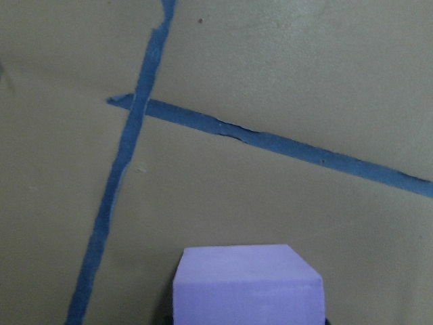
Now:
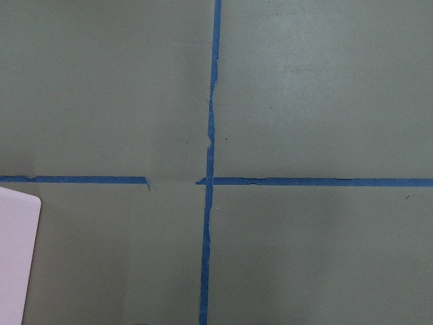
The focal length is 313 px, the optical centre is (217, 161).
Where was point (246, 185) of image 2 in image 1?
[217, 135]
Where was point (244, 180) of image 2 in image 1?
[215, 124]
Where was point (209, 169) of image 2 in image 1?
[144, 78]
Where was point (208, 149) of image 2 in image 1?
[153, 32]
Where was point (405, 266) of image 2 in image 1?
out of view
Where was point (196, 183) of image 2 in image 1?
[108, 100]
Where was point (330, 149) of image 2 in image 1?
[408, 110]
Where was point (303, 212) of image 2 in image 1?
[316, 224]
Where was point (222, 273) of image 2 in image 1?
[118, 304]
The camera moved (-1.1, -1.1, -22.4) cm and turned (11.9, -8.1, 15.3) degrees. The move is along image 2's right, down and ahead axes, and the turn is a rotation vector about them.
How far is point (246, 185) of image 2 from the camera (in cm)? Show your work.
Match in image 1: (217, 135)
Lens distortion: small
Without the rotation = (217, 135) rotated by (-11.9, 8.1, -15.3) degrees = (263, 195)
Parallax in x = 263 - 246 = 17 px
Pixels from centre = 263 - 217 = 46 px
Depth = (focal length * move right - pixels from centre * move ahead) / parallax = (313 * (-1.1) - 46 * (-22.4)) / 17 = (-344.3 - (-1030.4)) / 17 = 686.1 / 17 = 40.4 cm
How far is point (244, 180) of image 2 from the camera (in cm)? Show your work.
Match in image 1: (215, 124)
Lens distortion: small
Without the rotation = (215, 124) rotated by (-11.9, 8.1, -15.3) degrees = (258, 184)
Parallax in x = 258 - 244 = 14 px
Pixels from centre = 258 - 217 = 41 px
Depth = (focal length * move right - pixels from centre * move ahead) / parallax = (313 * (-1.1) - 41 * (-22.4)) / 14 = (-344.3 - (-918.4)) / 14 = 574.1 / 14 = 41.0 cm
